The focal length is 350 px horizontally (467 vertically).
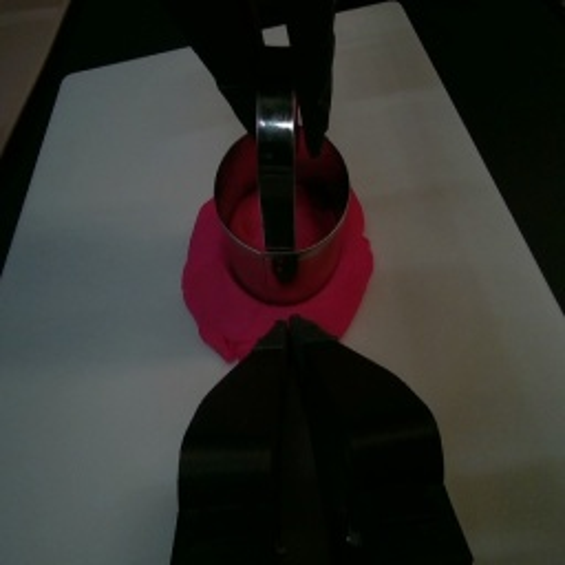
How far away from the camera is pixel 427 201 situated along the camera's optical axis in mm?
159

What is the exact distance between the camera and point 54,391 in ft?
0.45

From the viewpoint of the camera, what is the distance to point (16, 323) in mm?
153

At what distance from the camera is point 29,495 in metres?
0.12

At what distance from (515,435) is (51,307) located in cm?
19.0

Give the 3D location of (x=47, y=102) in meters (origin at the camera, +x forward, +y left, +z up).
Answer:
(0.224, 0.154, 0.089)

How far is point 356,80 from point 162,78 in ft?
0.41

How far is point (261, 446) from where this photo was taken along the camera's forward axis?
7.2 centimetres

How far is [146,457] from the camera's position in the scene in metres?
0.12

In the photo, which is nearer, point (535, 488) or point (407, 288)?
point (535, 488)

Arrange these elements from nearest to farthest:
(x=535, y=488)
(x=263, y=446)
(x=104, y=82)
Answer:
1. (x=263, y=446)
2. (x=535, y=488)
3. (x=104, y=82)

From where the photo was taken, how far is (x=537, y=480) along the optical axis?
4.36 inches

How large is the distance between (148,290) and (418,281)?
11.8 centimetres

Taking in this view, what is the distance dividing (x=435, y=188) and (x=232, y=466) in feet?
0.45

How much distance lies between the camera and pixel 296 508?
0.11 m

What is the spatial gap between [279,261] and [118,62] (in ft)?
0.63

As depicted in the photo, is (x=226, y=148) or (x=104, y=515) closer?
(x=104, y=515)

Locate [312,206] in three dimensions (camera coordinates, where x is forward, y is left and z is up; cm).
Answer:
(15.1, -1.3, 2.5)

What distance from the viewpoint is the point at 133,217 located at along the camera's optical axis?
0.17 m

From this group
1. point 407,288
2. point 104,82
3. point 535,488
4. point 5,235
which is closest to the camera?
point 535,488

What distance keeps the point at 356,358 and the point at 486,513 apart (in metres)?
0.06

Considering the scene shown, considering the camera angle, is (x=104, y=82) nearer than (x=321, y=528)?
No

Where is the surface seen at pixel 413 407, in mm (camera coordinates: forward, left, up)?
(77, -29, -21)
